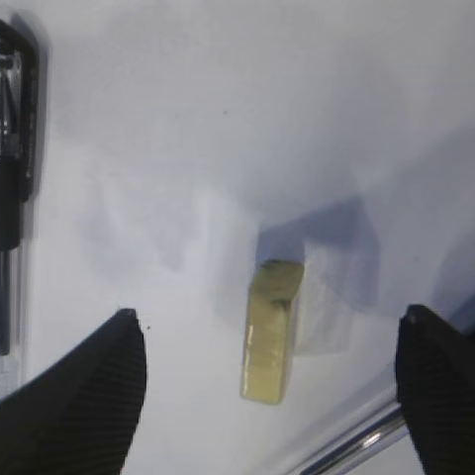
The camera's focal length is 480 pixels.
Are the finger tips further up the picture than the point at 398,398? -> Yes.
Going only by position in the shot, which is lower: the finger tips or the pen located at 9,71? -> The finger tips are lower in the shot.
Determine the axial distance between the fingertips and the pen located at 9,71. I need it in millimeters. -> Roughly 42 millimeters.
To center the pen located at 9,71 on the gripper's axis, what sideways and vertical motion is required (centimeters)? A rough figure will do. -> Move 7 centimeters left and 5 centimeters up.
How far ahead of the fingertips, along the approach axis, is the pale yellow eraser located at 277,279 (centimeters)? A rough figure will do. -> 1 centimeter more.
